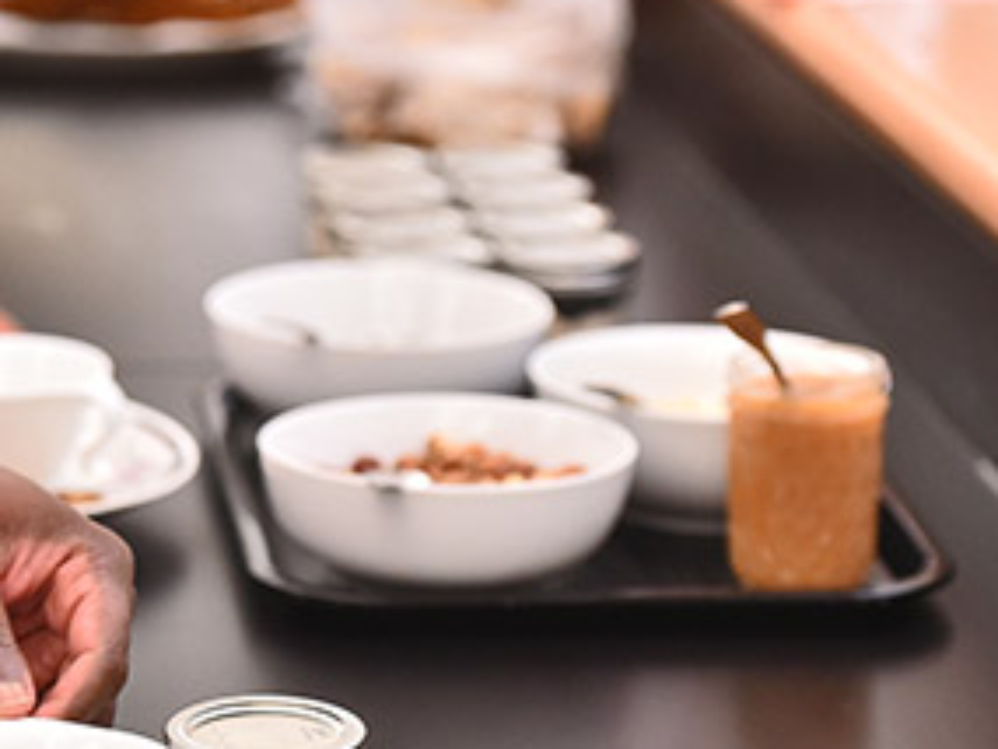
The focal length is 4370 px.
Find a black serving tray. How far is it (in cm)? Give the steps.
Position in the image: (576, 586)
Endpoints: (225, 516), (947, 579)
Size in pixels = sqrt((947 - 225)**2 + (579 - 516)**2) = 725 px
Physical size ~ 33.8 cm
Depth = focal length * physical size / size in pixels = 4370 * 33.8 / 725 = 203.7 cm
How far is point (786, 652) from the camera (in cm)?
195.6
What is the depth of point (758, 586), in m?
1.993
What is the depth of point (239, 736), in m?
1.720
